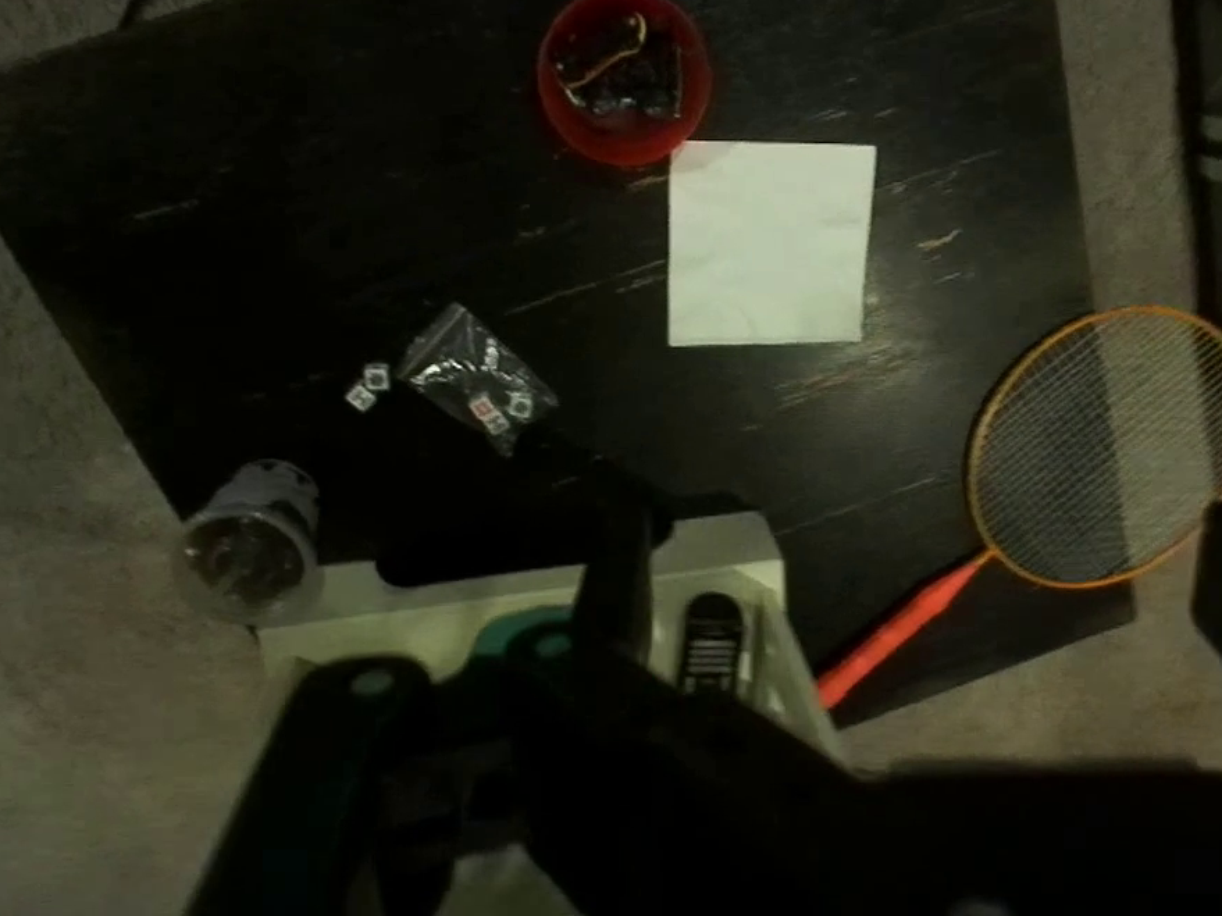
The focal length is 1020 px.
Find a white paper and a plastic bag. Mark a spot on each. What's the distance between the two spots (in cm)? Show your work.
White paper: pixel (769, 202), depth ≈ 81.8 cm
Plastic bag: pixel (460, 369), depth ≈ 81.8 cm
Difference across the image ≈ 28.1 cm
Depth difference = 81.8 - 81.8 = 0.0 cm
Distance = sqrt(difference across the image^2 + depth difference^2) = sqrt(28.1^2 + 0.0^2) = 28.1 cm
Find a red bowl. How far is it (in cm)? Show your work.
Pixel: (634, 146)
Edges: (561, 13), (686, 138)
Apparent span = sqrt((686 - 561)^2 + (138 - 13)^2) = 177 px
True span ≈ 11.9 cm
Depth = focal length * true span / apparent span = 1020 * 11.9 / 177 = 68.6 cm
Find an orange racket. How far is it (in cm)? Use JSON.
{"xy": [1110, 448], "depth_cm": 97.3}
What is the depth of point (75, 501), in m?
1.282
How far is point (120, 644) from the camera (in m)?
1.363
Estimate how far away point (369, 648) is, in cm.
81.3
